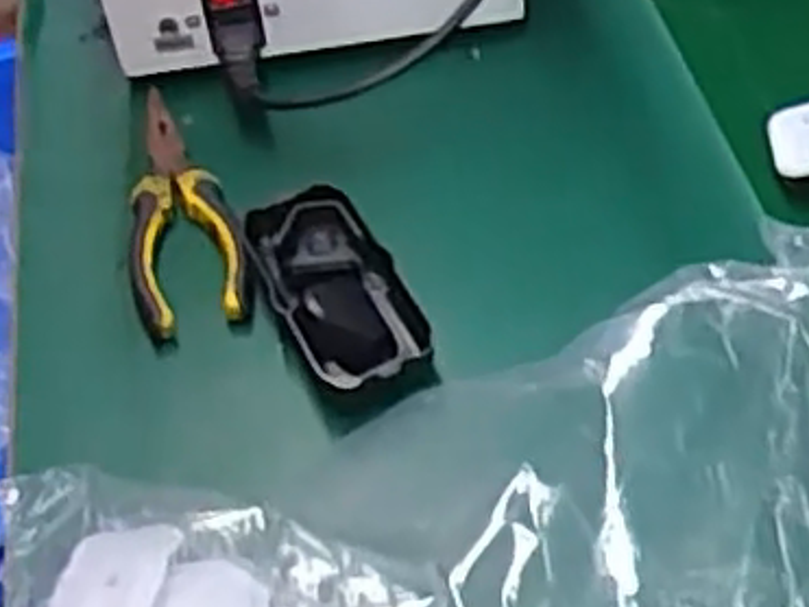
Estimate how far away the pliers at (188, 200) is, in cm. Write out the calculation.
Edge pixels: (150, 89), (164, 347)
True size parallel to the image plane ≈ 12.2 cm
Size in the image = √((164 − 150)² + (347 − 89)²) = 258 px
Focal length ≈ 1310 px
Distance = focal length × true size ÷ size in the image = 1310 × 12.2 ÷ 258 = 61.9 cm
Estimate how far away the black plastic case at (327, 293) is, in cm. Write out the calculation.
Edge pixels: (276, 202), (387, 388)
True size parallel to the image plane ≈ 9.4 cm
Size in the image = √((387 − 276)² + (388 − 202)²) = 217 px
Distance = focal length × true size ÷ size in the image = 1310 × 9.4 ÷ 217 = 56.7 cm
